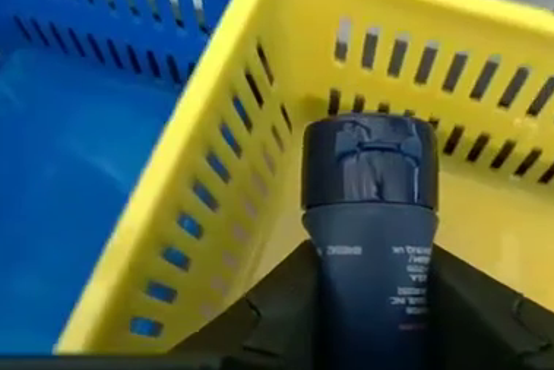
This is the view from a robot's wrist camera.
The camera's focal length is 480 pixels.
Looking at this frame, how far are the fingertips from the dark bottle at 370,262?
2.1 cm in a straight line.
